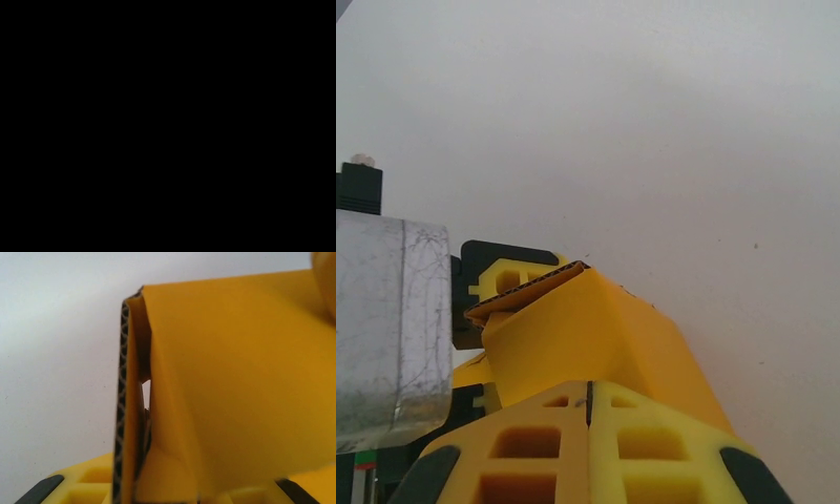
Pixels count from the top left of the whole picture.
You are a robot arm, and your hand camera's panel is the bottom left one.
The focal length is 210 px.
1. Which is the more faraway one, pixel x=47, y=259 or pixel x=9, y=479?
pixel x=47, y=259
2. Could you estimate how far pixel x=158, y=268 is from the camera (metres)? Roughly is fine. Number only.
0.20
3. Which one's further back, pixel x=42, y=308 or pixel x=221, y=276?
pixel x=221, y=276
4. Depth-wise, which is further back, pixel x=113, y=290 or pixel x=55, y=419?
pixel x=113, y=290
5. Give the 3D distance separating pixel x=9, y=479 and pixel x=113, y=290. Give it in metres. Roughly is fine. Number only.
0.16
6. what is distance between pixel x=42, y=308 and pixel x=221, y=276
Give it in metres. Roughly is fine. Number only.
0.16
